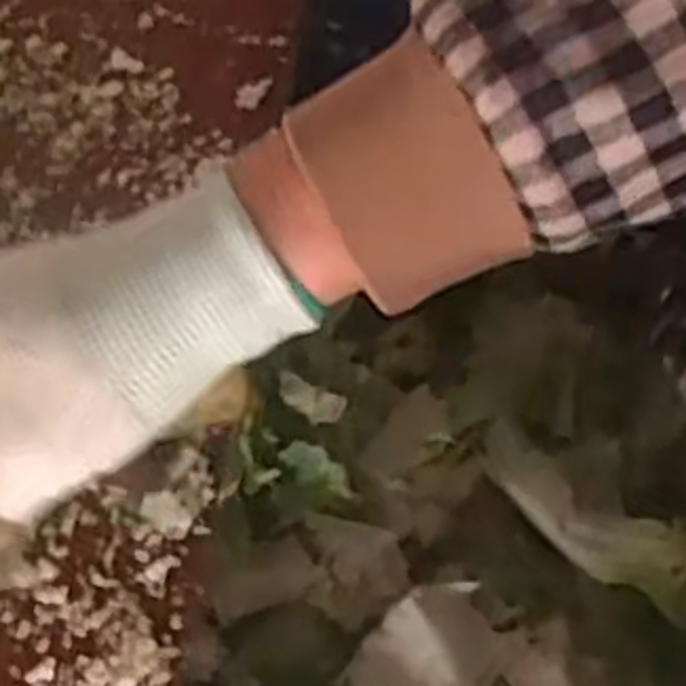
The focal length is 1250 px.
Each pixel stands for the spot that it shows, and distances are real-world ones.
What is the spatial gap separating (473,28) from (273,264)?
7.8 centimetres

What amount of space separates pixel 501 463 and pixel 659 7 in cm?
29.4

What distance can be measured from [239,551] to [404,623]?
0.288 ft

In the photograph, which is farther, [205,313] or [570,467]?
[570,467]

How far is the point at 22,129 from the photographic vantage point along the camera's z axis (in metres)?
0.490

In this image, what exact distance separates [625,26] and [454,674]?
294mm

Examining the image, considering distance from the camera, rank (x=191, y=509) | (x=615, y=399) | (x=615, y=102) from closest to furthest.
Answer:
(x=615, y=102) < (x=191, y=509) < (x=615, y=399)

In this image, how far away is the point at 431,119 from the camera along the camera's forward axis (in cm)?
31.7

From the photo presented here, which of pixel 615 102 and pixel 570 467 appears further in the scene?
pixel 570 467

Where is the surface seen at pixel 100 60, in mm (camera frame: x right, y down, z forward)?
(-97, -113, 501)

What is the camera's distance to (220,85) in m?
0.492

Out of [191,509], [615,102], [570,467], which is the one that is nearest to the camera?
[615,102]

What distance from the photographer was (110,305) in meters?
0.317

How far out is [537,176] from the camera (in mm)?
314

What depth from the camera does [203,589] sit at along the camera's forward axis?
56.6 centimetres

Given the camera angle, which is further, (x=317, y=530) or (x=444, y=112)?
(x=317, y=530)

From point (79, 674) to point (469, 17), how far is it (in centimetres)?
25.7

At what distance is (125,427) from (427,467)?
0.261 m

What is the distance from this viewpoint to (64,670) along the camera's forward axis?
0.430m

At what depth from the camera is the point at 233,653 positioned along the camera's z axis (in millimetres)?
568

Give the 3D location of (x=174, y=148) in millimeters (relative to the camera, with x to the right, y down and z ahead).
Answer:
(-66, -76, 488)

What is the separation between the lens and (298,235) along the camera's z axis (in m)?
0.325

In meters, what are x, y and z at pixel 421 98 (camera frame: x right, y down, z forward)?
(0.020, -0.063, 0.318)
